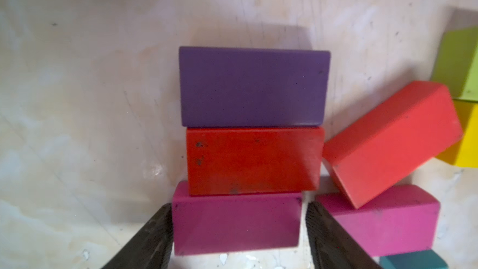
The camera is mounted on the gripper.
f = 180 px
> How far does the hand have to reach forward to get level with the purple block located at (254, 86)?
0.3 in.
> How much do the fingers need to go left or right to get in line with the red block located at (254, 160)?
Right by 0.3 in.
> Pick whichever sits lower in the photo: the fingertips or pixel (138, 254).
Pixel (138, 254).
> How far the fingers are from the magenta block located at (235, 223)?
0.4 in.
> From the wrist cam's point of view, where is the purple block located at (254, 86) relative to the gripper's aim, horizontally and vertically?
Right by 0.3 in and up by 2.5 in.
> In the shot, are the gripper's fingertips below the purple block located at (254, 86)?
Yes.
